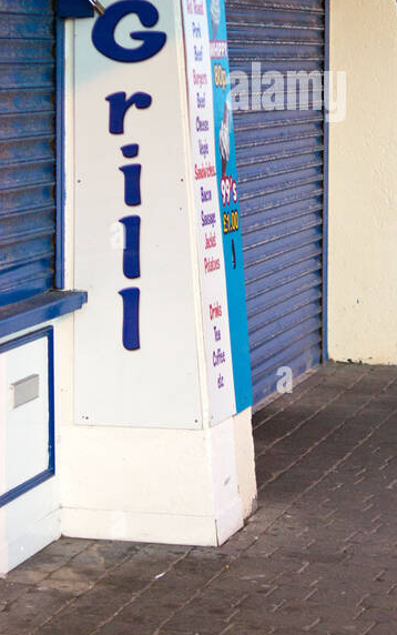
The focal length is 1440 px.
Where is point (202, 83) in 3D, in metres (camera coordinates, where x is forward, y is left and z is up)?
(6.05, -0.01, 0.99)

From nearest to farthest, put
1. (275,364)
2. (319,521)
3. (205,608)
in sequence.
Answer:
1. (205,608)
2. (319,521)
3. (275,364)

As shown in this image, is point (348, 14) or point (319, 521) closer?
point (319, 521)

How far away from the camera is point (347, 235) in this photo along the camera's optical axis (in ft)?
30.6

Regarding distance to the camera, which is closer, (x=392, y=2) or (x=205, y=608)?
(x=205, y=608)

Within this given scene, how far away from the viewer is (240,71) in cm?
794

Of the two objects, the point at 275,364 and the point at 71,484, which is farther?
the point at 275,364

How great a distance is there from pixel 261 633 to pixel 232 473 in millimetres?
1140

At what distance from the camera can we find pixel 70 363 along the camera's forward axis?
6193 millimetres

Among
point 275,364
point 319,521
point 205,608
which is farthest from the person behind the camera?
point 275,364

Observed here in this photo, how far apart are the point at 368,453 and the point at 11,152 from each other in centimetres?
271

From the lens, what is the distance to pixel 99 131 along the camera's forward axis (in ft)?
19.8

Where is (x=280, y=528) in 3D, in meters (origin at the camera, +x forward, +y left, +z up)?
(6.35, -0.35, -0.90)

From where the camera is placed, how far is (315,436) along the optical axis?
7.80 meters

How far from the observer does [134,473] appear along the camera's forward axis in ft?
20.2

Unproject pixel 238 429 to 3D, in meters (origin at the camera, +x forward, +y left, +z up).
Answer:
(6.41, -0.18, -0.48)

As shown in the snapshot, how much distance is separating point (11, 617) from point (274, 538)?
1305 millimetres

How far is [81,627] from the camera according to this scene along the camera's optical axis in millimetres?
5288

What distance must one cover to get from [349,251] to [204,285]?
11.1ft

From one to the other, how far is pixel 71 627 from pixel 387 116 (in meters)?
4.86

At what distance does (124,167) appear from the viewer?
6.02 meters

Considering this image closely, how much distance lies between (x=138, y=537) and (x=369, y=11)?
4.38 metres

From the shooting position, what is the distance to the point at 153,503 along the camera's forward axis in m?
6.15
